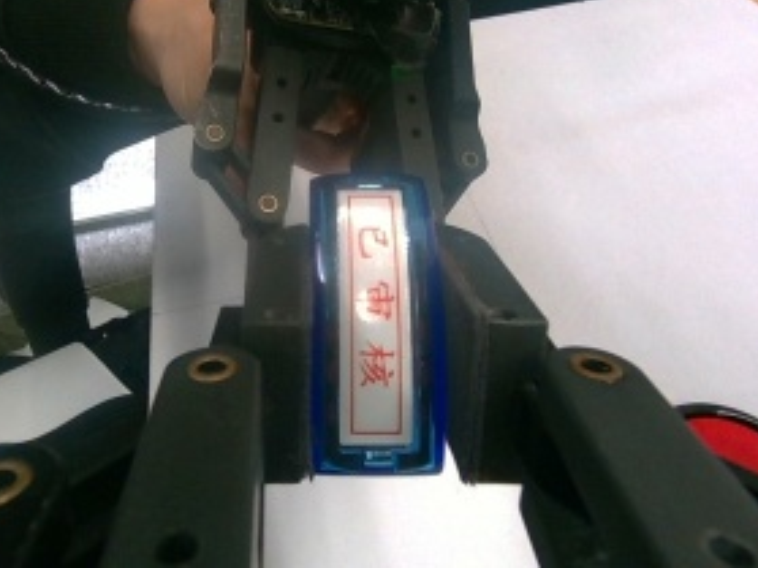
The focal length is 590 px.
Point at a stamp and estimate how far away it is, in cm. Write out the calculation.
Position in the image: (357, 183)
Edge pixels: (374, 177), (378, 473)
Apparent size = sqrt((378 - 374)^2 + (473 - 177)^2) = 296 px
Real size: about 4.9 cm
Depth = focal length * real size / apparent size = 590 * 4.9 / 296 = 9.8 cm
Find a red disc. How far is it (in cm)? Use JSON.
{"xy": [743, 447], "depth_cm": 24.1}
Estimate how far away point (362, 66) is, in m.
0.173
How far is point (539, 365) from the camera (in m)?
0.074
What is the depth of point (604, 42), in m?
0.461
